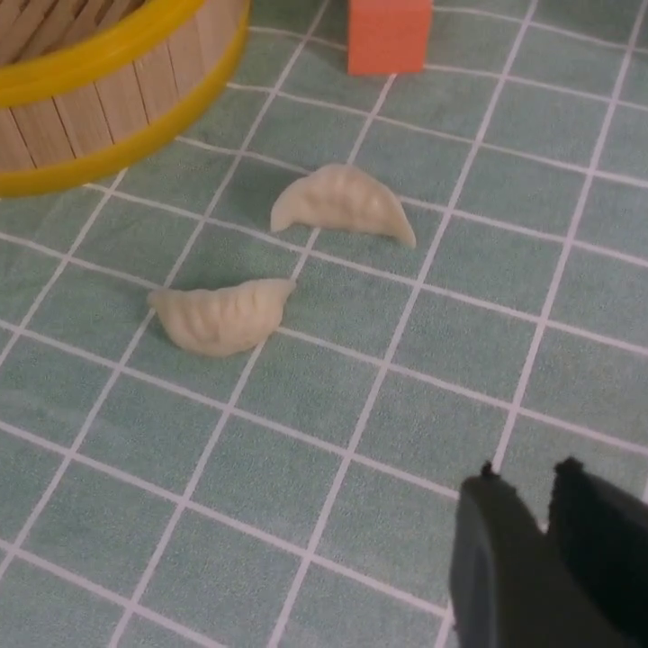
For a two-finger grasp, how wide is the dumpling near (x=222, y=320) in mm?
26
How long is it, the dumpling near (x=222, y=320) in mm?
47
